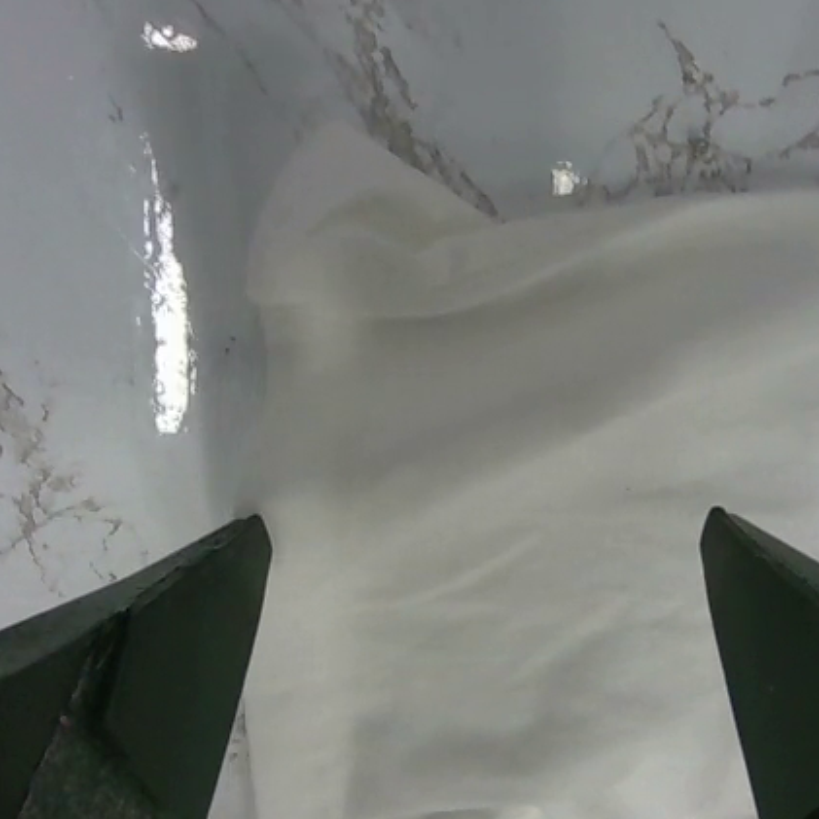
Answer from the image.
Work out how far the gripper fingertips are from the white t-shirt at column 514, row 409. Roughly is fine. 4 centimeters
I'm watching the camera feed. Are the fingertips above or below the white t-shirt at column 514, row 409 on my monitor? below
